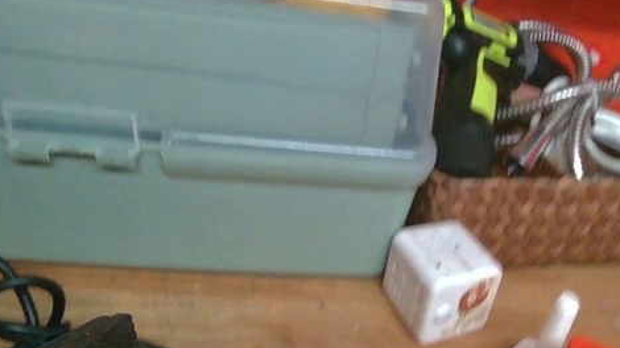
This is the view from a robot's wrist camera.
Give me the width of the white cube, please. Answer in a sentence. It measures about 7.4 centimeters.
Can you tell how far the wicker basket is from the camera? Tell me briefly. About 39.8 centimeters.
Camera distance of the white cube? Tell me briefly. 31.8 centimeters, roughly.
